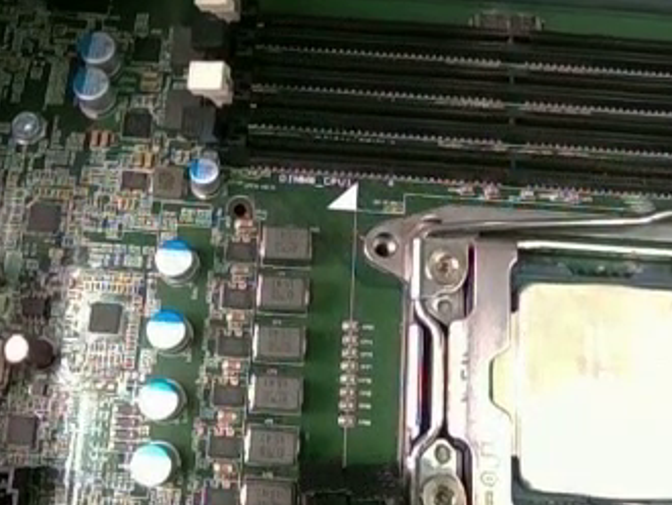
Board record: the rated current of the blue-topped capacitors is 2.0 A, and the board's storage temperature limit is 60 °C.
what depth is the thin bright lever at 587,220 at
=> 7.1 inches
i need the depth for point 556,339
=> 6.7 inches
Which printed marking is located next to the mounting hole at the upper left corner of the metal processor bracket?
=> A white triangle is printed next to the mounting hole.
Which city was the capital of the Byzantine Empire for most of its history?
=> Constantinople
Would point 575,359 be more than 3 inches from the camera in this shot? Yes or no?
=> yes
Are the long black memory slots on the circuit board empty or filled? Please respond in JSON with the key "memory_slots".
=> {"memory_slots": "empty"}
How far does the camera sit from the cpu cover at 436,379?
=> 6.6 inches
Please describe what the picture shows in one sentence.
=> The picture shows a close view of a green computer motherboard with black memory slots, blue-and-silver capacitors, rows of grey components and a metal-framed processor socket.
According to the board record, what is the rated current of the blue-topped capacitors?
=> 2.0 A
